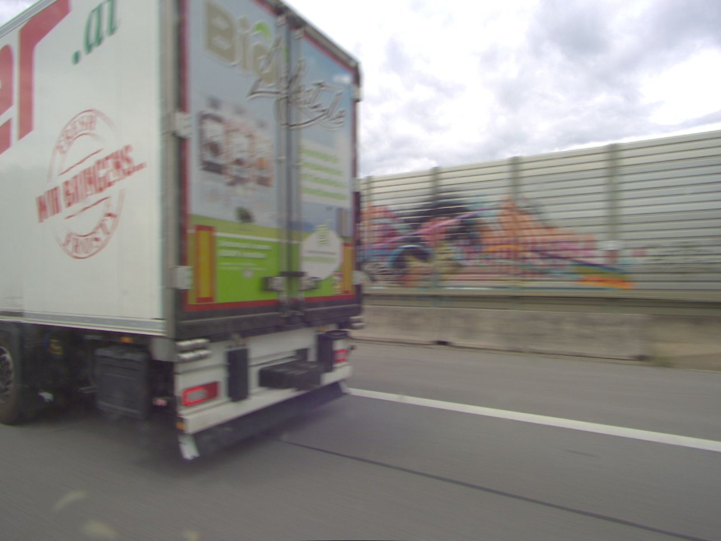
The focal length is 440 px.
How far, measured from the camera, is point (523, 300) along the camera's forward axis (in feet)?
34.1

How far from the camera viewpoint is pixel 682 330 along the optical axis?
776 cm

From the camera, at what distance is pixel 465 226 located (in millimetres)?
11194

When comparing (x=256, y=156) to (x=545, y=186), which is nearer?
(x=256, y=156)

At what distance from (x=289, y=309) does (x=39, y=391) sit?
316 centimetres

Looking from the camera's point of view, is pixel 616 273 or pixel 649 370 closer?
pixel 649 370

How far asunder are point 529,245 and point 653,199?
8.21 ft

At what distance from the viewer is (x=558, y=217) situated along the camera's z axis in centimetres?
1007

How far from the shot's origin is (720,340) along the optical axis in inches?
295

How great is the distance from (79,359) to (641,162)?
10371mm

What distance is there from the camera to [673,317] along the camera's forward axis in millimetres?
8921

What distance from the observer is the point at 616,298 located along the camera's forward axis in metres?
9.33

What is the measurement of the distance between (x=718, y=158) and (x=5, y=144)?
11.3m

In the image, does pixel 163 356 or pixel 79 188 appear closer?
pixel 79 188

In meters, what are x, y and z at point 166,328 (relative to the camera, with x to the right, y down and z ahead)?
(-1.36, 0.39, 3.05)

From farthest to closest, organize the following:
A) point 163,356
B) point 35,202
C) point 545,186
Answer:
point 545,186
point 163,356
point 35,202

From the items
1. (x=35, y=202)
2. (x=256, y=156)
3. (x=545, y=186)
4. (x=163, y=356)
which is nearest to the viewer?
(x=256, y=156)

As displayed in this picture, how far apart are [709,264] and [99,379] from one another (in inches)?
406

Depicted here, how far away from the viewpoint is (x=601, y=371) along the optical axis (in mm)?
7455

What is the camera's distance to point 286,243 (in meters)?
2.66

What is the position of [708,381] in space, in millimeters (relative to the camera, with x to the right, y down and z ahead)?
(5248, 1609, 6768)

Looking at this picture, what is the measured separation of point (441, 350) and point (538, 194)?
13.6 feet

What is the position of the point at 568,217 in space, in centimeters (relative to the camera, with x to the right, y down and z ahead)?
(461, -112, 996)
